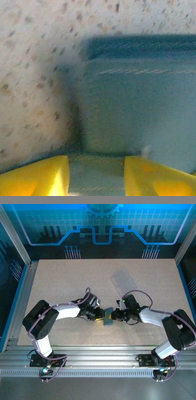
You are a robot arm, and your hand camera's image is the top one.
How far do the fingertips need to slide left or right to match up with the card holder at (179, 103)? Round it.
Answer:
3 centimeters to the right.
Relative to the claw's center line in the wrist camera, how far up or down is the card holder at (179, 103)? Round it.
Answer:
3 centimeters up.
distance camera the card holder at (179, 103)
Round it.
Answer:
Approx. 8 centimeters.
